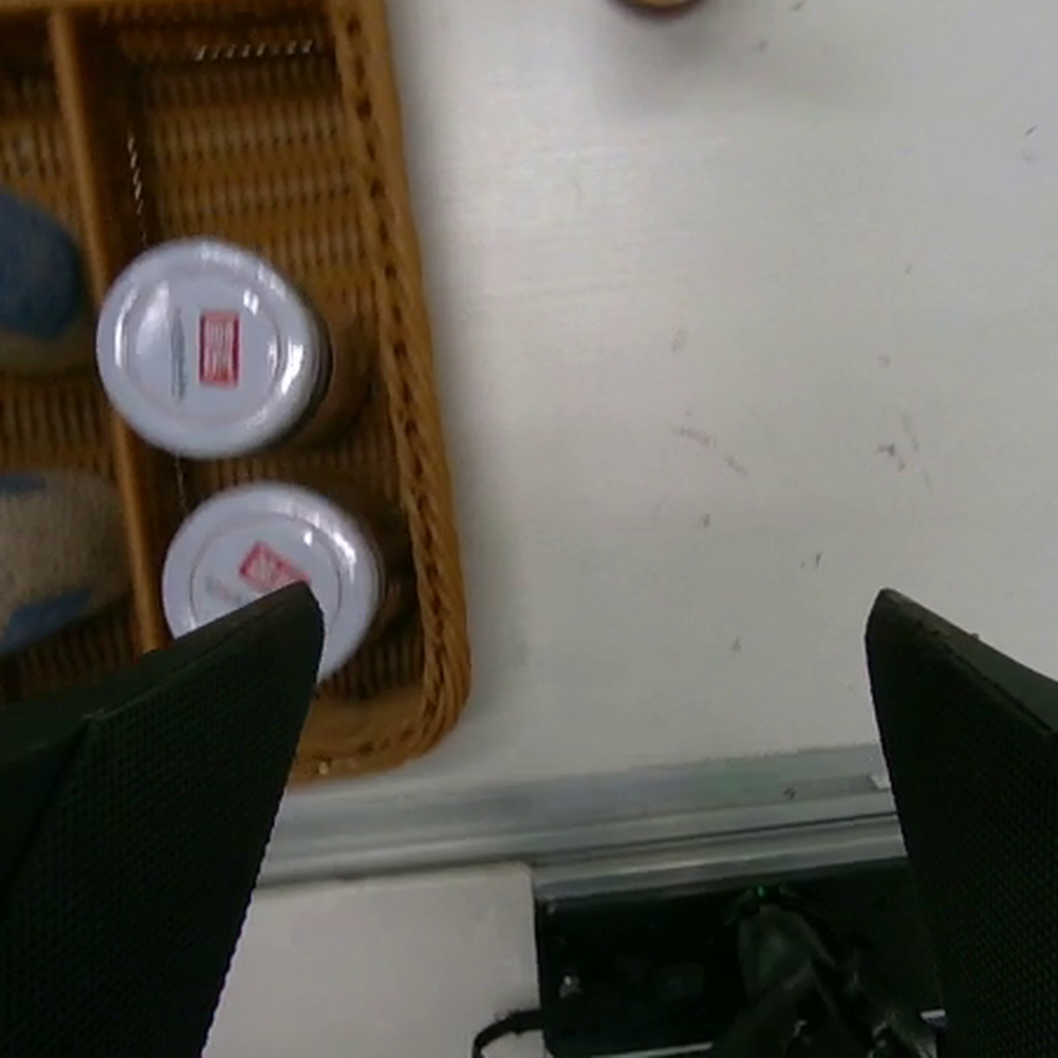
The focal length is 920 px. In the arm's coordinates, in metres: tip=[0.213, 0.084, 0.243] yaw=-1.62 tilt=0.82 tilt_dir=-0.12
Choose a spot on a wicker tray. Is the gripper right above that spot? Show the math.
Wicker tray: pixel (163, 85)
Going straight down, the gripper lands at: (567, 509)
Offset right in the picture ~ -0.156 m
Offset up in the picture ~ 0.163 m
Picture right, in the arm's axes = (cos(yaw), sin(yaw)) = (cos(-1.62), sin(-1.62)) = (-0.049, -0.999)
Picture up, in the arm's axes = (-sin(yaw), cos(yaw)) = (0.999, -0.049)
Move = offset right * picture right + offset up * picture up = -0.156 * (-0.049, -0.999) + 0.163 * (0.999, -0.049) = (0.170, 0.148) m
New position = tip + move = (0.213, 0.084) + (0.170, 0.148) = (0.383, 0.232) m
Length of the move = sqrt(0.170**2 + 0.148**2) = 0.225 m
Lined up (within 0.02 m)? 0.225 >= 0.02, so no
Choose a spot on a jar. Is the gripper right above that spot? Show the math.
Jar: pixel (219, 364)
Going straight down, the gripper lands at: (567, 509)
Offset right in the picture ~ -0.103 m
Offset up in the picture ~ 0.049 m
Picture right, in the arm's axes = (cos(yaw), sin(yaw)) = (cos(-1.62), sin(-1.62)) = (-0.049, -0.999)
Picture up, in the arm's axes = (-sin(yaw), cos(yaw)) = (0.999, -0.049)
Move = offset right * picture right + offset up * picture up = -0.103 * (-0.049, -0.999) + 0.049 * (0.999, -0.049) = (0.054, 0.100) m
New position = tip + move = (0.213, 0.084) + (0.054, 0.100) = (0.267, 0.184) m
Length of the move = sqrt(0.054**2 + 0.100**2) = 0.114 m
Lined up (within 0.02 m)? 0.114 >= 0.02, so no
